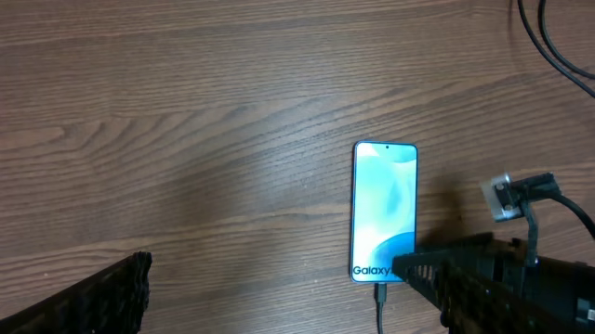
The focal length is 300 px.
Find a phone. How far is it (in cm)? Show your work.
Location: (385, 160)
Edge pixels: (382, 282), (386, 142)
Apparent span = sqrt((386 - 382)**2 + (282 - 142)**2) = 140 px
Actual span ~ 15.7 cm
Distance = focal length * actual span / apparent span = 300 * 15.7 / 140 = 33.6 cm
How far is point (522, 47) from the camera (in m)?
0.381
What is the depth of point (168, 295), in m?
0.312
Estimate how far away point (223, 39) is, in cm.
32.9
